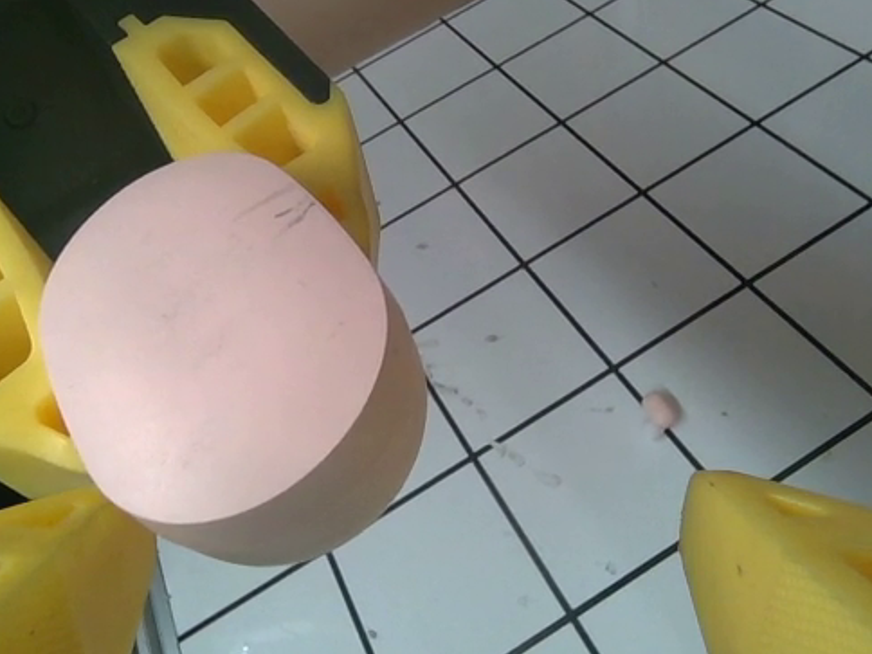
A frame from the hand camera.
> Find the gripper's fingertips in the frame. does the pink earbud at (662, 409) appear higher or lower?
higher
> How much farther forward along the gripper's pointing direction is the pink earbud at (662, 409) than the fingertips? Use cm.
approx. 25.2 centimeters
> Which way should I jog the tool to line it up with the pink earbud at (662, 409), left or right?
right
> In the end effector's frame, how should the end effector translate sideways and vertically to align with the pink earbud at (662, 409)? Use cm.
right 14.5 centimeters / down 18.8 centimeters
